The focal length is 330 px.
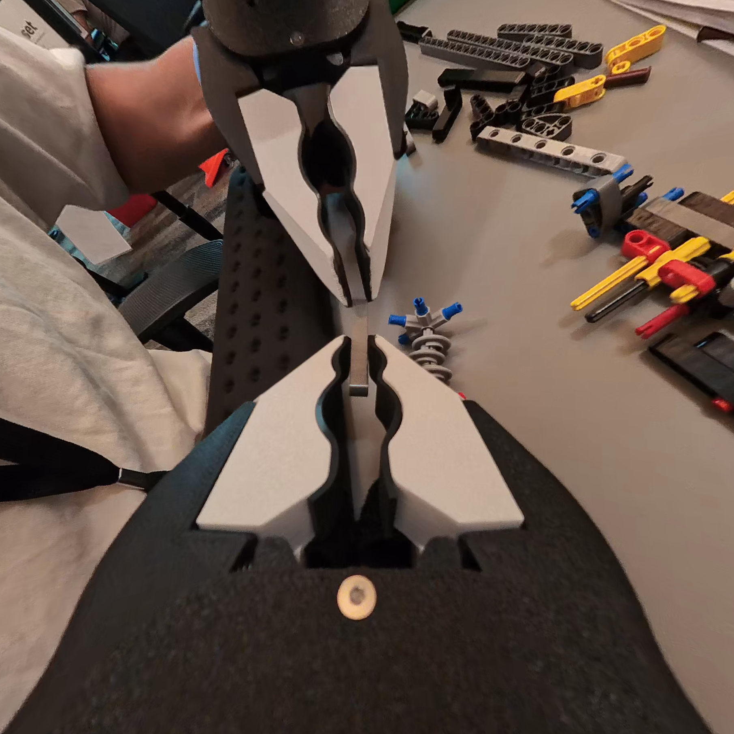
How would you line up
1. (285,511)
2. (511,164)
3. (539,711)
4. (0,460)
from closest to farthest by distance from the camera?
(539,711), (285,511), (0,460), (511,164)

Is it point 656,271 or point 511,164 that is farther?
point 511,164

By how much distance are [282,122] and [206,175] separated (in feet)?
8.352

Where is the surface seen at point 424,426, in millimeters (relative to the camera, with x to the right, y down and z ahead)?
(15, 16, 86)

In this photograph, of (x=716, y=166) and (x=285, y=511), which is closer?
(x=285, y=511)

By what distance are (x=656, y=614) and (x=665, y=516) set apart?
0.030 m

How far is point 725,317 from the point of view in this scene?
120mm

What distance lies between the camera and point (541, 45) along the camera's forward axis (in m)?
0.201

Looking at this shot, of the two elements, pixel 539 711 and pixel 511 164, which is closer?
pixel 539 711

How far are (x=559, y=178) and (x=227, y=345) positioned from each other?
0.223 metres

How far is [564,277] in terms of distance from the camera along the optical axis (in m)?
0.153

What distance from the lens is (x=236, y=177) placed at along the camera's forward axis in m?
0.326

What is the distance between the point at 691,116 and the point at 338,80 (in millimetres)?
162

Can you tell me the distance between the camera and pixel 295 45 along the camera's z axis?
14.3cm

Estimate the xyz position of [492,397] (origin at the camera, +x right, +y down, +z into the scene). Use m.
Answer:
(0.057, 0.014, 0.150)

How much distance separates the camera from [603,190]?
132 mm

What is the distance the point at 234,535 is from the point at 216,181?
8.908ft

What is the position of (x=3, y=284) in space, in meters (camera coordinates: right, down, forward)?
(-0.205, -0.046, 0.182)

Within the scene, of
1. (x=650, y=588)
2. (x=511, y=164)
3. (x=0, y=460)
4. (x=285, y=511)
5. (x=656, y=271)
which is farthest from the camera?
(x=511, y=164)

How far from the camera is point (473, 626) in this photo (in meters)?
0.046

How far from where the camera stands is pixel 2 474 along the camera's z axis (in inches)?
5.49

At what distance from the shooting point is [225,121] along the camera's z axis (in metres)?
0.147

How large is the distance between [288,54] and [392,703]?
0.686ft
